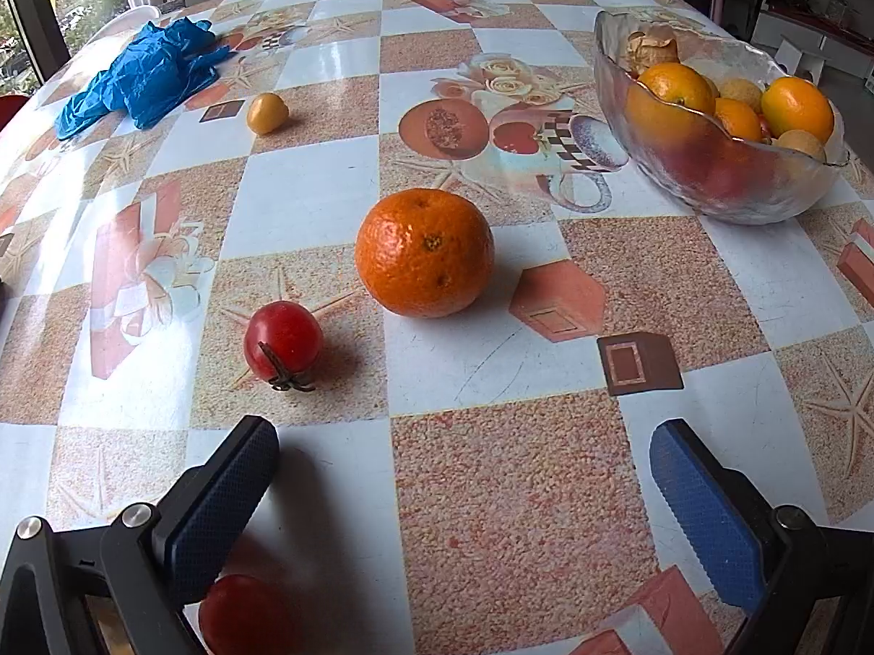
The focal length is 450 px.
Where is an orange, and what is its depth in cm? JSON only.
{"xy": [424, 253], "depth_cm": 11.2}
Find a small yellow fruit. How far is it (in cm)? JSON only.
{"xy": [267, 113], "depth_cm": 18.5}
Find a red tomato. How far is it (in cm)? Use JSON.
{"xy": [283, 340], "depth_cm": 11.0}
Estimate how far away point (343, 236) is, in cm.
15.6
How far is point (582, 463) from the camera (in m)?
0.109
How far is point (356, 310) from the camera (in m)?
0.137
